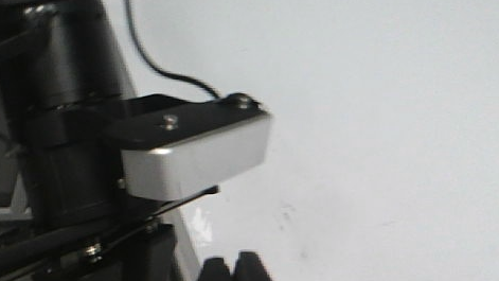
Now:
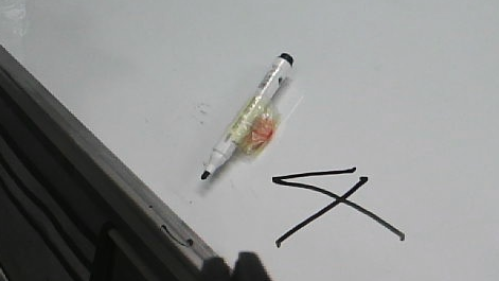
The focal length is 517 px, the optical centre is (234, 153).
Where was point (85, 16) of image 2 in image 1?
[203, 46]
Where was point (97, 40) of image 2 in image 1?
[207, 80]
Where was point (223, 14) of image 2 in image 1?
[342, 106]
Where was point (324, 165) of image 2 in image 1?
out of view
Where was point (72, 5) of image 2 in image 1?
[195, 28]
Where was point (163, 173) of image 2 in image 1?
hidden
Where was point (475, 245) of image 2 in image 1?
out of view
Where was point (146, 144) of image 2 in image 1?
[218, 225]
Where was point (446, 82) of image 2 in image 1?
out of view
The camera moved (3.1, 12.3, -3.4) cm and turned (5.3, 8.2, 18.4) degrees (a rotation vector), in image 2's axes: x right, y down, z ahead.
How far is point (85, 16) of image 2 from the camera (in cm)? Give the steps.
Match in image 1: (203, 46)
Lens distortion: small
With the camera's turn undone = (203, 46) rotated by (-5.3, -8.2, -18.4) degrees = (105, 120)
Parallax in y = 120 - 16 = 104 px
Pixels from centre = 120 - 153 = -33 px
Depth = (focal length · move down - pixels from centre · move ahead) / parallax = (517 · 12.3 - (-33) · (-3.4)) / 104 = (6359.1 - 112.2) / 104 = 6246.9 / 104 = 60.1 cm
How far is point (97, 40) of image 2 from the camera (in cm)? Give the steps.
Match in image 1: (207, 80)
Lens distortion: small
With the camera's turn undone = (207, 80) rotated by (-5.3, -8.2, -18.4) degrees = (119, 151)
Parallax in y = 151 - 40 = 111 px
Pixels from centre = 151 - 153 = -2 px
Depth = (focal length · move down - pixels from centre · move ahead) / parallax = (517 · 12.3 - (-2) · (-3.4)) / 111 = (6359.1 - 6.8) / 111 = 6352.3 / 111 = 57.2 cm
